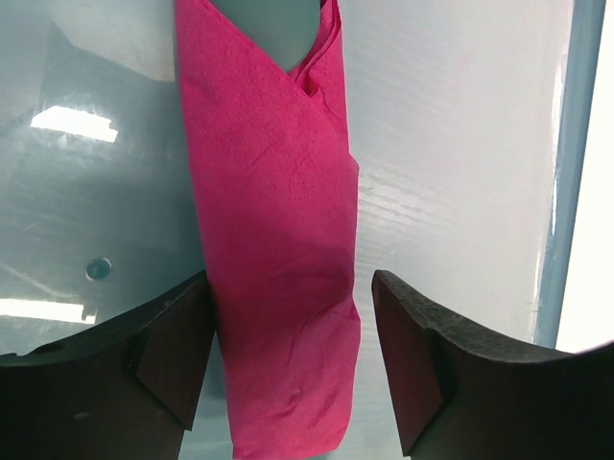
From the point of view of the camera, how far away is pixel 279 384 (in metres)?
0.14

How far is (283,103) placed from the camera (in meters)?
0.12

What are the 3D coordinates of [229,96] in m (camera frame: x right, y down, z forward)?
(-0.024, -0.041, 0.111)

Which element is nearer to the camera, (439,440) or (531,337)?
(439,440)

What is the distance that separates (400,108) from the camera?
163 millimetres

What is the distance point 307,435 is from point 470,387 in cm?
10.6

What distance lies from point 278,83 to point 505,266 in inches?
6.66

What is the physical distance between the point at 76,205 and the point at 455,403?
129 mm

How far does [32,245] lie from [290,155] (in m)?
0.09

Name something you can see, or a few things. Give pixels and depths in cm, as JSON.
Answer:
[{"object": "paper napkin", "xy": [273, 220], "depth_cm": 12.2}]

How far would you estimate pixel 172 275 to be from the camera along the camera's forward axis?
0.15 meters

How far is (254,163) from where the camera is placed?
116mm

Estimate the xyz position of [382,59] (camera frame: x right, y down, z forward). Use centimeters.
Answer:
(3.0, -7.3, 15.4)

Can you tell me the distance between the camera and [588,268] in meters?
0.24

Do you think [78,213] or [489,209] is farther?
[489,209]

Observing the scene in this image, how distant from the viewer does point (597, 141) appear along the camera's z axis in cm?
21.1

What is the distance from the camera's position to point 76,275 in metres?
0.13

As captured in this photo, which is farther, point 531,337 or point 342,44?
point 531,337
